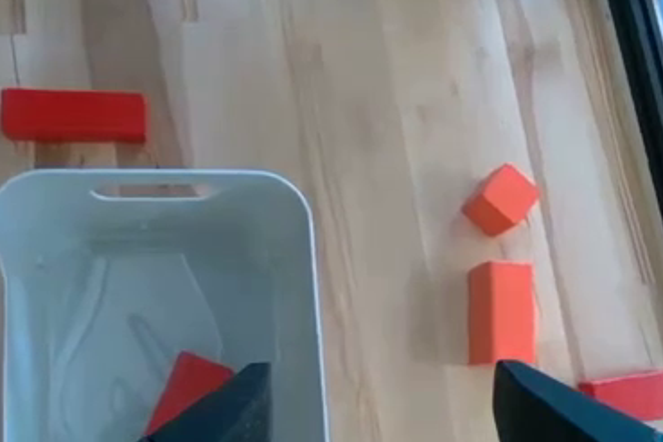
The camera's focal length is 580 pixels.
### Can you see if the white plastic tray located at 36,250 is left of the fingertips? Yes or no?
yes

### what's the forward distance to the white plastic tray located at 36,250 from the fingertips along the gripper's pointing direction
18 cm

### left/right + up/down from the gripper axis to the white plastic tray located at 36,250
left 16 cm and down 3 cm

